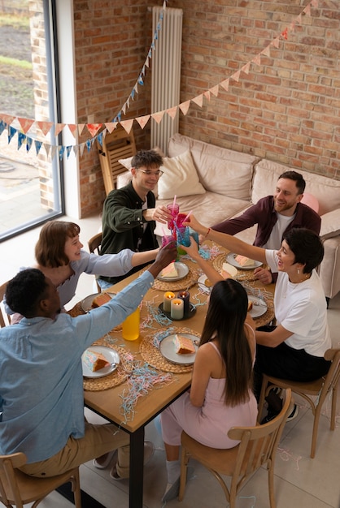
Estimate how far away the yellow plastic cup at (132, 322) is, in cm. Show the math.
Endpoints: (136, 309), (136, 340)
Actual size ≈ 15.5 cm
Size in pixels = 340 − 309 = 31 px
Focal length ≈ 580 px
Depth = focal length × actual size ÷ size in pixels = 580 × 15.5 ÷ 31 = 290.0 cm
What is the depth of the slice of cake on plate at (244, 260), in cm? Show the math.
Endpoints: (235, 256), (252, 264)
Actual size ≈ 11.8 cm
Size in pixels = √((252 − 235)² + (264 − 256)²) = 19 px
Depth = focal length × actual size ÷ size in pixels = 580 × 11.8 ÷ 19 = 360.2 cm
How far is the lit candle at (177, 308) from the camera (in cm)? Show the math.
Endpoints: (177, 297), (177, 320)
Actual size ≈ 11.7 cm
Size in pixels = 320 − 297 = 23 px
Depth = focal length × actual size ÷ size in pixels = 580 × 11.7 ÷ 23 = 295.0 cm
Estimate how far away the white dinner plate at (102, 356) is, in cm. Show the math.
Endpoints: (81, 361), (120, 361)
Actual size ≈ 17.9 cm
Size in pixels = 120 − 81 = 39 px
Depth = focal length × actual size ÷ size in pixels = 580 × 17.9 ÷ 39 = 266.2 cm
